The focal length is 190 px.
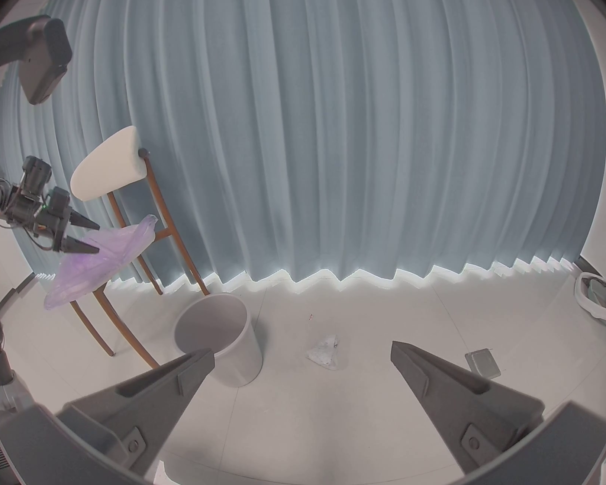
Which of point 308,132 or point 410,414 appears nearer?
point 410,414

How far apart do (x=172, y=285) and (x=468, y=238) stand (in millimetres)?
1576

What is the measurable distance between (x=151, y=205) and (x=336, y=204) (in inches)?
34.30

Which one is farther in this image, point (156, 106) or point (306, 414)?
point (156, 106)

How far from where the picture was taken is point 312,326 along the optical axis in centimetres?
69.4

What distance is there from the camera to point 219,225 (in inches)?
32.26

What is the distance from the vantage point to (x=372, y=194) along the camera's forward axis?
28.56 inches

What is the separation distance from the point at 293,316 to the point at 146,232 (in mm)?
607

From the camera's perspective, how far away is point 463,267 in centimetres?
78.4

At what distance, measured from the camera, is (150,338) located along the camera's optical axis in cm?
65.2

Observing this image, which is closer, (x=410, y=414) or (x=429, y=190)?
(x=410, y=414)

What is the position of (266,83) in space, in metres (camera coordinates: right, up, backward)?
(-0.117, 0.513, -0.517)

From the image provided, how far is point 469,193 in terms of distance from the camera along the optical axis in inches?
24.83

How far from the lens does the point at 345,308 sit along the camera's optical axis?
757mm

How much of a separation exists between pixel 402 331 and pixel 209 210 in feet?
2.966

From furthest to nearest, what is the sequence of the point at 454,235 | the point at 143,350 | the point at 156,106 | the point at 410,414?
the point at 454,235 → the point at 156,106 → the point at 143,350 → the point at 410,414

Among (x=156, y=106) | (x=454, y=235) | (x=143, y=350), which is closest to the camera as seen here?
(x=143, y=350)

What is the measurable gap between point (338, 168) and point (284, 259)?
0.469 meters

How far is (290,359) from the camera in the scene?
0.578 metres

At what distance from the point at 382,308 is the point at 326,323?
238 millimetres

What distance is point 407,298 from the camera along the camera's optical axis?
2.478 feet

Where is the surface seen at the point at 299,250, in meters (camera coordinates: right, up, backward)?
(-0.014, -0.033, -0.819)

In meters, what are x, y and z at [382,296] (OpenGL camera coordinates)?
(0.349, -0.231, -0.785)
